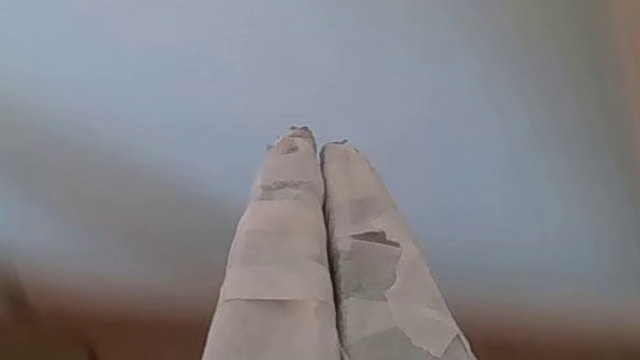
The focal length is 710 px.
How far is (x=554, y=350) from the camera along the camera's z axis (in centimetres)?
79.0

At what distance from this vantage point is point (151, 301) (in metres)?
1.00

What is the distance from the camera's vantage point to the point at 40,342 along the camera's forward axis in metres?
1.09

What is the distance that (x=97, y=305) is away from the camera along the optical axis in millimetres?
1038

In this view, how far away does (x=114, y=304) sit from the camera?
3.341 ft

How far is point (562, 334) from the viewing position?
30.54 inches

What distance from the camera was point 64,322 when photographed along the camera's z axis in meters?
1.09

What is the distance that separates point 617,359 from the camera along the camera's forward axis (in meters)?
0.76
